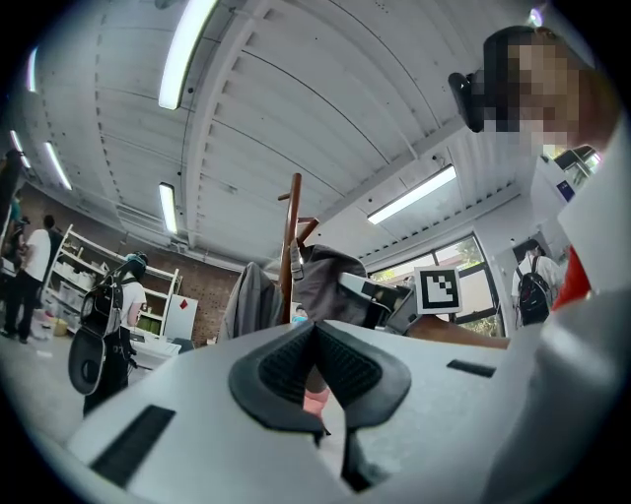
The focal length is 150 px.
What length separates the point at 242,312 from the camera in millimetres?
217

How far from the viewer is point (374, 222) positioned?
1993 mm

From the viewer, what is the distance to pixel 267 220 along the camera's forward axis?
8.322ft

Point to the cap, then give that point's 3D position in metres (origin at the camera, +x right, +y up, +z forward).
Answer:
(325, 286), at (0.017, -0.066, 0.259)

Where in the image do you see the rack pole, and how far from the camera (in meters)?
(292, 236), 0.369 meters

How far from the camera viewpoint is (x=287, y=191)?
6.450 ft

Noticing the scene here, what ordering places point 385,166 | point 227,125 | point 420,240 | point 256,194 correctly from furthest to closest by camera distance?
point 420,240 → point 256,194 → point 385,166 → point 227,125

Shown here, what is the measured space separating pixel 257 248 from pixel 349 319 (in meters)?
3.495

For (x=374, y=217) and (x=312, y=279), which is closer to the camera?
(x=312, y=279)

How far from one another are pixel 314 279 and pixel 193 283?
391.7cm

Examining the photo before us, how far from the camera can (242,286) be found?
238 mm

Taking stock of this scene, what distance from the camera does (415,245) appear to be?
9.441 ft

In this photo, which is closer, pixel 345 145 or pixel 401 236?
pixel 345 145

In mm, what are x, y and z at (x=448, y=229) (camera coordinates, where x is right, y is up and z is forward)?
(2568, 392, 2325)

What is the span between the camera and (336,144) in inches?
54.26

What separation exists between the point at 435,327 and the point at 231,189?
241.1 centimetres

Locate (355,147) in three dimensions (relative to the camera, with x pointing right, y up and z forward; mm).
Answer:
(427, 1120, 1401)

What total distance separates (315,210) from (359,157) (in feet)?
3.429

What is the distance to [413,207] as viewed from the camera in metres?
2.188
